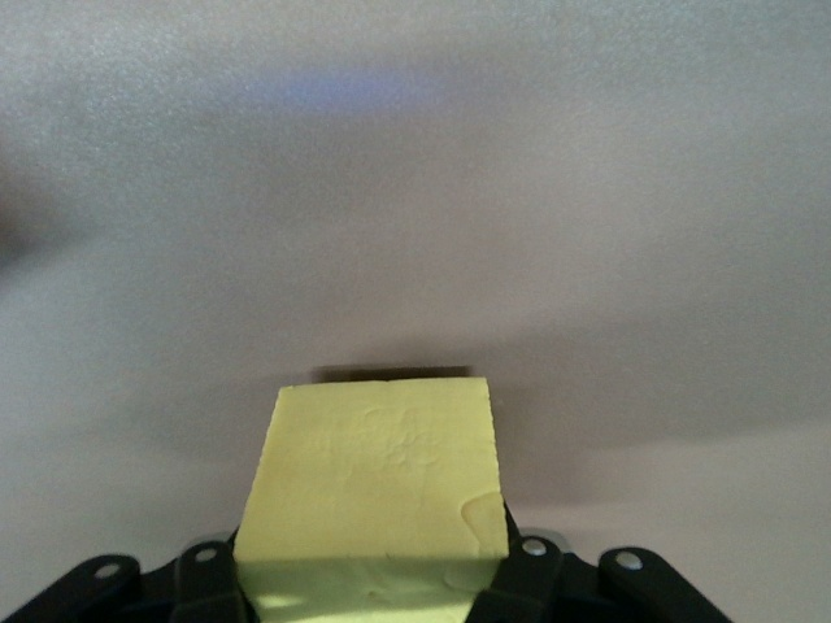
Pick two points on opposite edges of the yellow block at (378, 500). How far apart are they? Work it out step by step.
Actual size ≈ 6.0 cm
Opposite edges: (248, 500), (501, 500)
Size in the image = 501 − 248 = 253 px
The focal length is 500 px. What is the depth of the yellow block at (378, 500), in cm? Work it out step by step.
Depth = focal length × actual size ÷ size in the image = 500 × 6.0 ÷ 253 = 11.9 cm
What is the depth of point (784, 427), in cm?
16.7
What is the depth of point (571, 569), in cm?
11.2
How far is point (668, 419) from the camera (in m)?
0.168
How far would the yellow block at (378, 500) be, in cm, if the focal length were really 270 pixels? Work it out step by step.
Depth = focal length × actual size ÷ size in the image = 270 × 6.0 ÷ 253 = 6.4 cm
